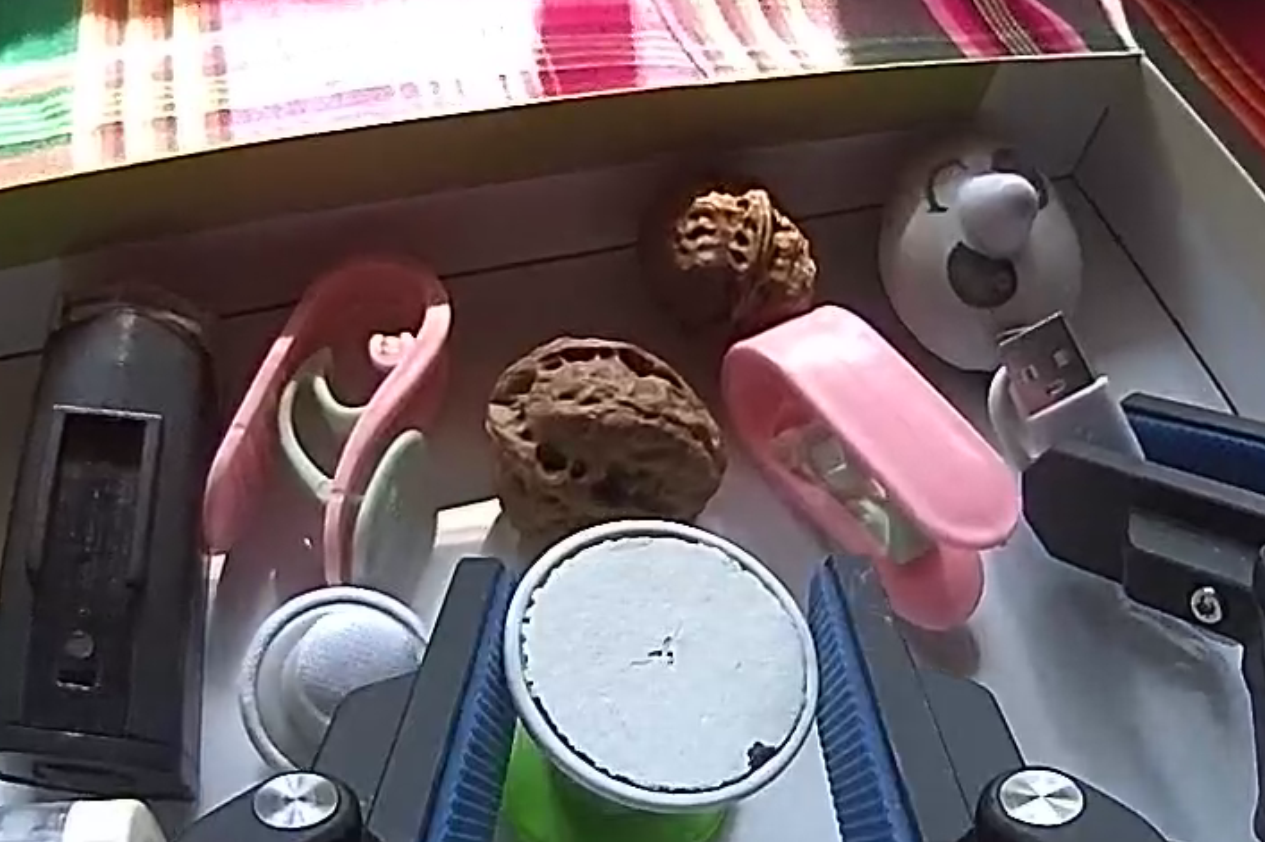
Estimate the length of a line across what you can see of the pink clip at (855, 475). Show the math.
Physical span ≈ 2.6 cm
Endpoints: (807, 522), (940, 395)
Apparent span = sqrt((940 - 807)^2 + (522 - 395)^2) = 184 px
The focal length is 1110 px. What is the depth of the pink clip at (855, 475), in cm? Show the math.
Distance = focal length * physical span / apparent span = 1110 * 2.6 / 184 = 15.7 cm
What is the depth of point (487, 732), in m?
0.10
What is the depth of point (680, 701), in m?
0.11
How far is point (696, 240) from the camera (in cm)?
16.3
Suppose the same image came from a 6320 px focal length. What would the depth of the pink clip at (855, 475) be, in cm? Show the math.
Distance = focal length * physical span / apparent span = 6320 * 2.6 / 184 = 89.3 cm
